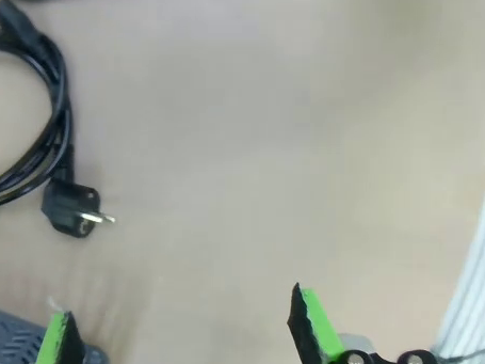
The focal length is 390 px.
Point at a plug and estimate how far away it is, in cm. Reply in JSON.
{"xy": [74, 211], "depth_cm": 26.0}
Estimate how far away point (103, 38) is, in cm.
26.9
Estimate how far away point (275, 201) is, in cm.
29.3
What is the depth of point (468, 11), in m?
0.266
